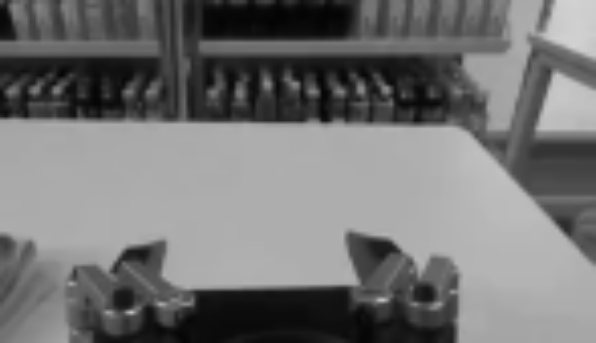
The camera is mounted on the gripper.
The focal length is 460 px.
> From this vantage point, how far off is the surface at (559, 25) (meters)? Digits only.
2.03
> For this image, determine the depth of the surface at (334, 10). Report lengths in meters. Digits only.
1.31
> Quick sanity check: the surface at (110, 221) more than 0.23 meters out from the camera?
Yep.
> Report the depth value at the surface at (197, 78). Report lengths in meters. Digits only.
1.31
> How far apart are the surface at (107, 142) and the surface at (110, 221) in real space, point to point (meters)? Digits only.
0.18
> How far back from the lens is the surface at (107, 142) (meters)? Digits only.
0.58
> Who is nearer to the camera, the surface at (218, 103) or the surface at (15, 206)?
surface at (15, 206)
